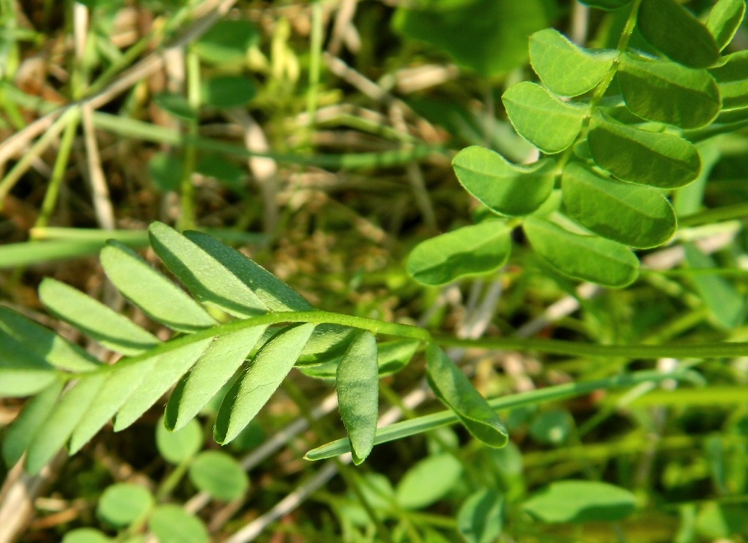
Question: How big is the green leaflet at (360, 393) along its longest side?
Answer: 0.015 m

Question: Estimate the distance from the camera to the green leaflet at (360, 393).
(A) 0.122 m
(B) 0.239 m
Answer: A

